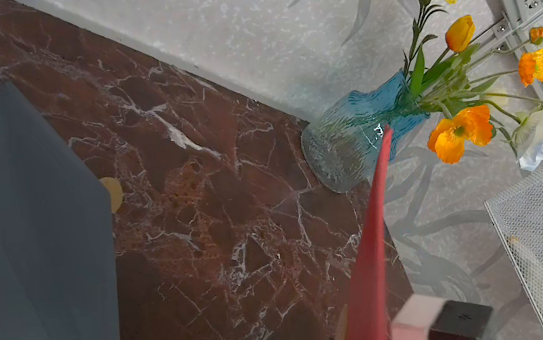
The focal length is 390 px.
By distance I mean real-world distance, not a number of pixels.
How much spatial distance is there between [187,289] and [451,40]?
43.4 centimetres

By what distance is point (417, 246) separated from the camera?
0.80 meters

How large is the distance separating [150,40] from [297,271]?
1.048ft

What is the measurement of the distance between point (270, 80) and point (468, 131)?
36.7 cm

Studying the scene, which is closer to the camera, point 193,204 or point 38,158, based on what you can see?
point 38,158

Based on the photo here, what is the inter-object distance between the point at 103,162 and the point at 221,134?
16.9 cm

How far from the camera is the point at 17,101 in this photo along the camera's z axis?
364 mm

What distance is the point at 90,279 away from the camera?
0.32m

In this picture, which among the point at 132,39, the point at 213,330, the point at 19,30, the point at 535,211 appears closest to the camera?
the point at 213,330

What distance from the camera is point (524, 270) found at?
1.823 feet

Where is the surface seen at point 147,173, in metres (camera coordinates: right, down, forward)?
(-0.114, 0.007, 0.437)

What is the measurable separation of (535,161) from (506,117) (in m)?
0.07

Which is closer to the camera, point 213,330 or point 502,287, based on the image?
point 213,330

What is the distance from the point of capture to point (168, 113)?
504 mm

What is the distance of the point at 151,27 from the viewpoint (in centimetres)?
55.8

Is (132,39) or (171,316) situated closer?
(171,316)

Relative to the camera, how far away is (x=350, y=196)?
719mm

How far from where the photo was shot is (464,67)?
1.579 ft

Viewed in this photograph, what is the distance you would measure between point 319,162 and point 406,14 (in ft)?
0.88

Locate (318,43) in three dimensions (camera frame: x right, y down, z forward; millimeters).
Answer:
(80, -182, 662)

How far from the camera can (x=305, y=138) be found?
2.266ft

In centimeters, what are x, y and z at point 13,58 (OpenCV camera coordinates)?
(-20.0, -7.9, 41.1)

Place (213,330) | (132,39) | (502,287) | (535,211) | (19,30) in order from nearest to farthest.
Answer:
(213,330) < (19,30) < (132,39) < (535,211) < (502,287)
